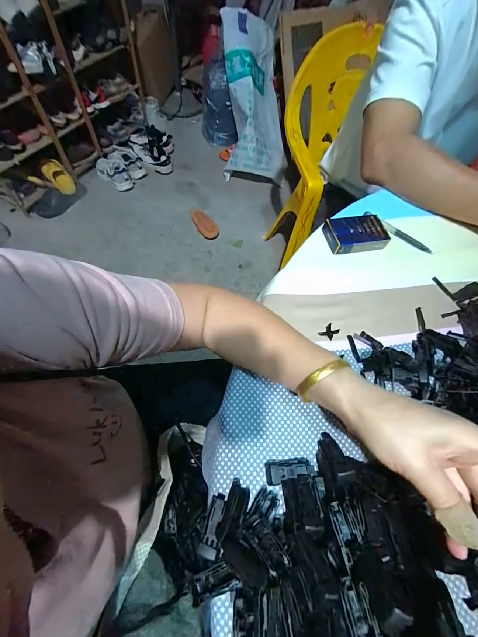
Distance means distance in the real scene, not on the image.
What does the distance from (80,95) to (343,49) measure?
133.3 cm

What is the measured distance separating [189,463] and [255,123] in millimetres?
1759

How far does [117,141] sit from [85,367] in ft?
7.121

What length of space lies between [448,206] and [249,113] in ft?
4.825

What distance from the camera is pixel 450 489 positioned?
17.3 centimetres

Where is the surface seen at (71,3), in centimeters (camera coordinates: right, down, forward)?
(-81.6, -154.0, 130.9)

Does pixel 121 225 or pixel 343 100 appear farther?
pixel 121 225

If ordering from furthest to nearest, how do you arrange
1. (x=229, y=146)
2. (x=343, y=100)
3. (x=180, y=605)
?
(x=229, y=146)
(x=343, y=100)
(x=180, y=605)

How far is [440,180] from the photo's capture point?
46.3 cm

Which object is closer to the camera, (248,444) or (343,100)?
(248,444)

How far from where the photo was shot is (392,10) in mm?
501

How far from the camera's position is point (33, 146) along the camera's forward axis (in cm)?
143.4

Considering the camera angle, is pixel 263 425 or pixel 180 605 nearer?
pixel 263 425

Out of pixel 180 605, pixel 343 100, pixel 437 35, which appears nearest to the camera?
pixel 180 605

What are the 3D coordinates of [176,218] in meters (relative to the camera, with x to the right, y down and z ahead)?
(-0.368, -0.591, 1.578)

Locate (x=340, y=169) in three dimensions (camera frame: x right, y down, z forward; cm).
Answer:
(32.5, -47.8, 85.7)

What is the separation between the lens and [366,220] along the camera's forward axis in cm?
42.8

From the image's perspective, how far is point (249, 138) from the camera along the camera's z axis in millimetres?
1579

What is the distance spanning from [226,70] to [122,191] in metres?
1.019

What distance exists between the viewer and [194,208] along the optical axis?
1.583 metres

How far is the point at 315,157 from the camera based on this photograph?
1119mm

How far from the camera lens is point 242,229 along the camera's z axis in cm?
156.5

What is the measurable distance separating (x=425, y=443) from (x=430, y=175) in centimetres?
48.7
